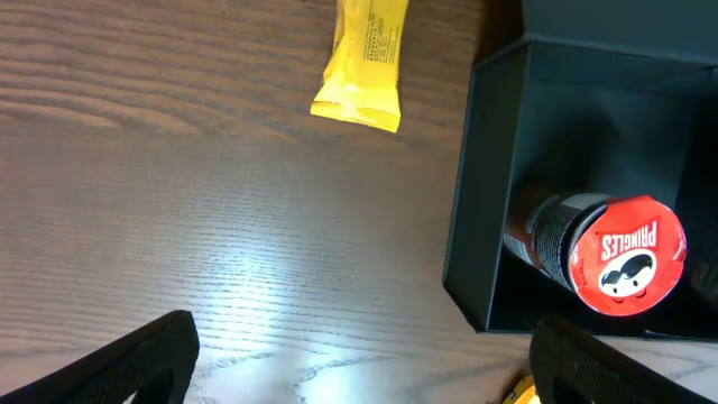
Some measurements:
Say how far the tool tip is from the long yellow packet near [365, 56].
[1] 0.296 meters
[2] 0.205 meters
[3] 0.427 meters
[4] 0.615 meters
[2]
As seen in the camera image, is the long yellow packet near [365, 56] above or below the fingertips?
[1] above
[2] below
[1]
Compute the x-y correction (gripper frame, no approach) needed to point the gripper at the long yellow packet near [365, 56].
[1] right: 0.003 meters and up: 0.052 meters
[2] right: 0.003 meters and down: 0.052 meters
[1]
